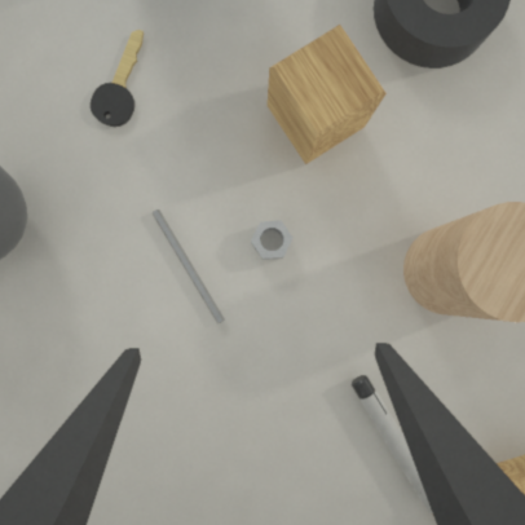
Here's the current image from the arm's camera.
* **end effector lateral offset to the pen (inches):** 2.6 to the right
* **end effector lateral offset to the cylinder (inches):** 3.8 to the right
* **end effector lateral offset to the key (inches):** 2.9 to the left
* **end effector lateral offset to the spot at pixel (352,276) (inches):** 2.1 to the right
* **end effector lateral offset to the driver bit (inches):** 1.4 to the left
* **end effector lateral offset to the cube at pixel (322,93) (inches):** 1.2 to the right
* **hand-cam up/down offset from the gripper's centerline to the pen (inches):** 2.8 down
